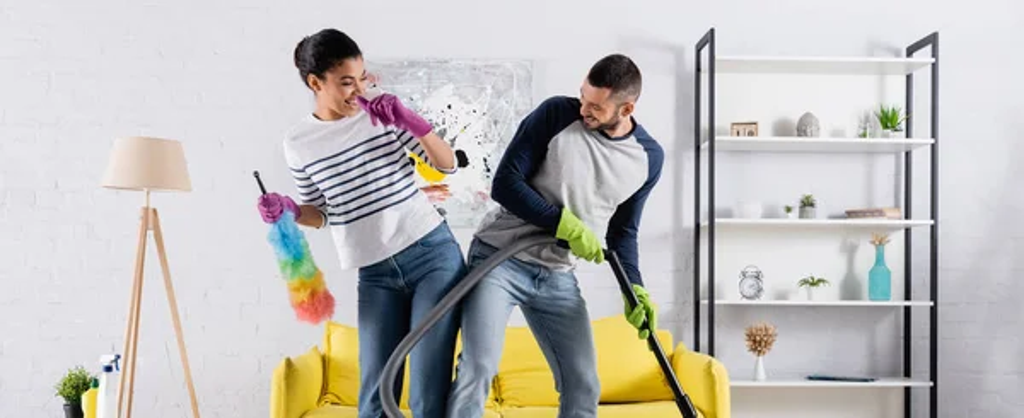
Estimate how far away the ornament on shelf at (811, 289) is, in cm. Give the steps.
Opposite edges: (797, 284), (829, 284)
True size ≈ 14.3 cm
Size in the image = 829 - 797 = 32 px
Focal length ≈ 1090 px
Distance = focal length · true size / size in the image = 1090 · 14.3 / 32 = 487.1 cm
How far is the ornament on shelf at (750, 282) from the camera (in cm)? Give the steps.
Opposite edges: (750, 265), (750, 300)
True size ≈ 15.5 cm
Size in the image = 300 - 265 = 35 px
Distance = focal length · true size / size in the image = 1090 · 15.5 / 35 = 482.7 cm
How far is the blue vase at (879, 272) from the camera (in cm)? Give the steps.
Opposite edges: (879, 244), (879, 301)
True size ≈ 24.7 cm
Size in the image = 301 - 244 = 57 px
Distance = focal length · true size / size in the image = 1090 · 24.7 / 57 = 472.3 cm
